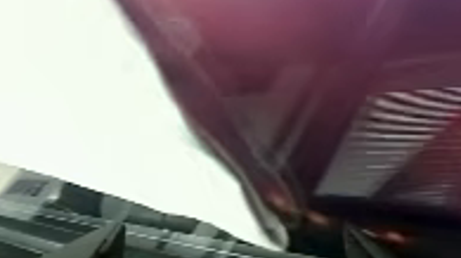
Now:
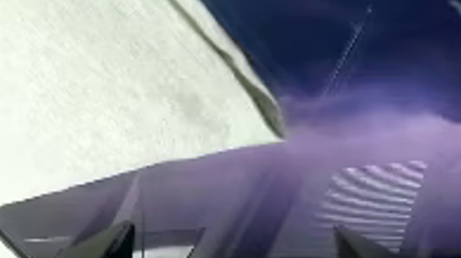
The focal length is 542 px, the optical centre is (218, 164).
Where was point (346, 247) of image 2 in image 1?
on the gripper
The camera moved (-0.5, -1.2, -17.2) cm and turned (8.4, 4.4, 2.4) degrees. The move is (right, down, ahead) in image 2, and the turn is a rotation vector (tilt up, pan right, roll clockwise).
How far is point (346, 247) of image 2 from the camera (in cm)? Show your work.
Match in image 1: it moves with the camera, so can't triangulate
Estimated depth ≈ 15.3 cm
